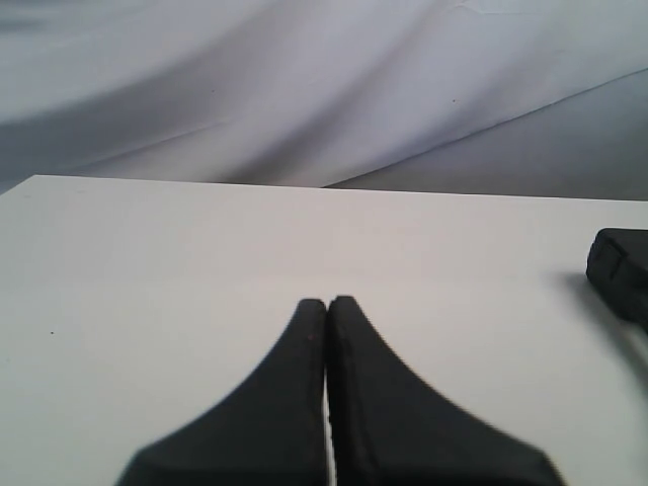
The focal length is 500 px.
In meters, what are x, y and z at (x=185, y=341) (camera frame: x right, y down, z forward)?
(-0.114, 0.101, 0.419)

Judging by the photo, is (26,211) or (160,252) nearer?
(160,252)

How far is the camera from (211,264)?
52.7 cm

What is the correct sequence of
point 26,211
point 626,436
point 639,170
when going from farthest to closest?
point 639,170, point 26,211, point 626,436

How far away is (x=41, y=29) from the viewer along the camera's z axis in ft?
2.98

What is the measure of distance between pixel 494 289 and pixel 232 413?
460mm

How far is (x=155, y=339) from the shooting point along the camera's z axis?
420 millimetres

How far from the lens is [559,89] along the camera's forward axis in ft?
2.90

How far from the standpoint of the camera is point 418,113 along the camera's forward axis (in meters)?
0.91

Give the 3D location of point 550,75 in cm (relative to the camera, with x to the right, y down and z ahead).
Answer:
(39.5, -25.2, 87.3)

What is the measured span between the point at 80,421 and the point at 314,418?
1.120 feet

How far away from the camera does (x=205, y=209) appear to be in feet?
2.13

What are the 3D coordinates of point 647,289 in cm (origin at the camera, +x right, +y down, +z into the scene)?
(27.6, 5.8, 42.7)

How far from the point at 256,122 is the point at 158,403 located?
2.118 ft

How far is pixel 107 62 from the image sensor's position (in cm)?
89.7

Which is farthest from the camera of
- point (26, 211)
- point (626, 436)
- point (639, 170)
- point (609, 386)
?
point (639, 170)

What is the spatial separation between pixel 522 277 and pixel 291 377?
0.48m

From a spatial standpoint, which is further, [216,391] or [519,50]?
[519,50]

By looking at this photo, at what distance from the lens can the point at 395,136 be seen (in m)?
0.93

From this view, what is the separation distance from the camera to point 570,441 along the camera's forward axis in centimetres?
33.1

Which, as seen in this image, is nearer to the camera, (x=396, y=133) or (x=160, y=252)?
(x=160, y=252)

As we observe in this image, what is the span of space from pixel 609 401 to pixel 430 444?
0.38 metres

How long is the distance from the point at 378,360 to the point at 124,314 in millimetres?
415
